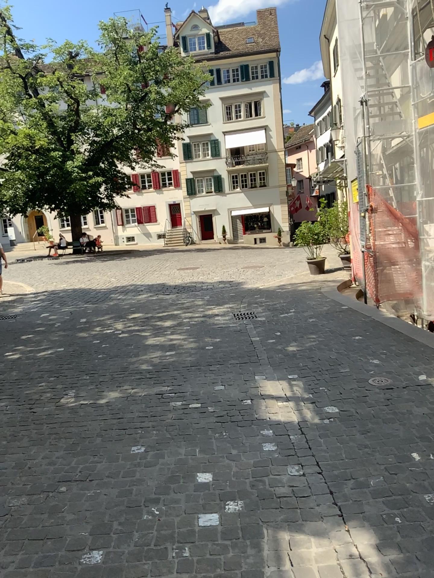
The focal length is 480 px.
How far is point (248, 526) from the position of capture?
7.71 ft

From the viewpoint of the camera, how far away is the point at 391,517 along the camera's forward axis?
2.33 meters

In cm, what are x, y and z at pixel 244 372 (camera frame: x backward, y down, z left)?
(-473, 83, -26)

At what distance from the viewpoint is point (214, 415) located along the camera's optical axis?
375 cm

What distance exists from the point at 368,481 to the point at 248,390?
66.7 inches

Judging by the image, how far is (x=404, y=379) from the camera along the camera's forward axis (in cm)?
410

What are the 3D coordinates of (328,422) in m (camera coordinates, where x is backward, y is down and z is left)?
(-3.46, 0.97, -0.79)

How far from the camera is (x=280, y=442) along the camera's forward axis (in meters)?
3.22

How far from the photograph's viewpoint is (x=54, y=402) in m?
4.27

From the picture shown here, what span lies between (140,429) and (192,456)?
626mm

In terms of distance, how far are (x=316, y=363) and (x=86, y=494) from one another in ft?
8.82

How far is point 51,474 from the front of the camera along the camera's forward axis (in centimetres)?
300

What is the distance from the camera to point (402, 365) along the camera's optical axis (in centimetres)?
442

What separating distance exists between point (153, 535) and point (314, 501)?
33.0 inches

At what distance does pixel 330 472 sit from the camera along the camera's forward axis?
2785mm

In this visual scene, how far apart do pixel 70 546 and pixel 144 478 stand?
2.12ft

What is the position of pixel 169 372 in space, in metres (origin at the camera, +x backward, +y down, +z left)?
(-4.88, 0.86, 0.49)
